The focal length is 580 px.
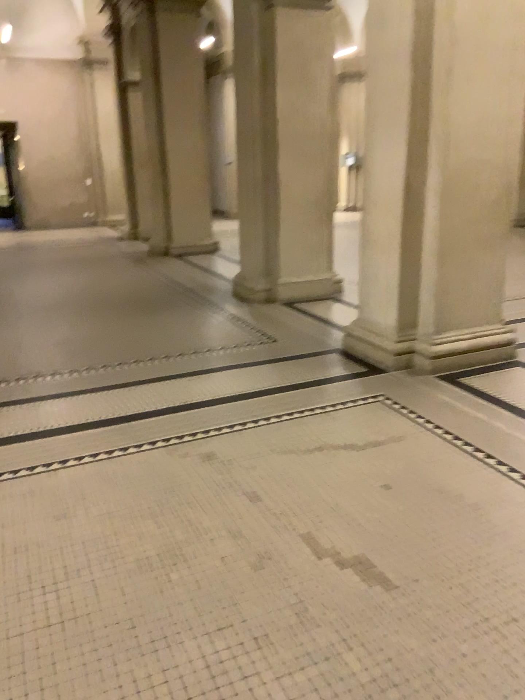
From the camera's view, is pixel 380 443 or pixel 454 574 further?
pixel 380 443

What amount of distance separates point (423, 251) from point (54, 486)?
2.84 m

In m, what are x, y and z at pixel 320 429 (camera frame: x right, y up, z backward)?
(0.34, -0.51, -3.43)

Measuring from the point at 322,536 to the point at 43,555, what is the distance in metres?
1.14

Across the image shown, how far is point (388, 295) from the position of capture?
448 cm

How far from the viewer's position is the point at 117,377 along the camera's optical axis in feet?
14.2

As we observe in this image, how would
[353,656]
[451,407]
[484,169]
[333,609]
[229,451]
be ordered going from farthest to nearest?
[484,169], [451,407], [229,451], [333,609], [353,656]

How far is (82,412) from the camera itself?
3713mm

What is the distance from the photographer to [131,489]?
111 inches

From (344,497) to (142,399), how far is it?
172 cm

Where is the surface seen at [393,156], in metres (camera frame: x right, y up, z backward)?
(0.94, 1.33, -4.17)

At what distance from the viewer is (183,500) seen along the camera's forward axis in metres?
2.72

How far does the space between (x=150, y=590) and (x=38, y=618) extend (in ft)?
1.27

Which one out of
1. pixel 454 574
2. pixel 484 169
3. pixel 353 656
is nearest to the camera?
pixel 353 656

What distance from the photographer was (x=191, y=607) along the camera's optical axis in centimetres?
206

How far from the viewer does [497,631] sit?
1931mm

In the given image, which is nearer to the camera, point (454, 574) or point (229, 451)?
point (454, 574)

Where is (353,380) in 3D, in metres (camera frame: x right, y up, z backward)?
(0.65, -0.27, -4.18)

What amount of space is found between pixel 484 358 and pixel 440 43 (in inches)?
87.0

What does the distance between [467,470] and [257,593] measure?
53.7 inches

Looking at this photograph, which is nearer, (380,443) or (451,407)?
(380,443)

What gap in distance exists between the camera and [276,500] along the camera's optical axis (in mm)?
2709

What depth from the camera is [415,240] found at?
13.7 ft
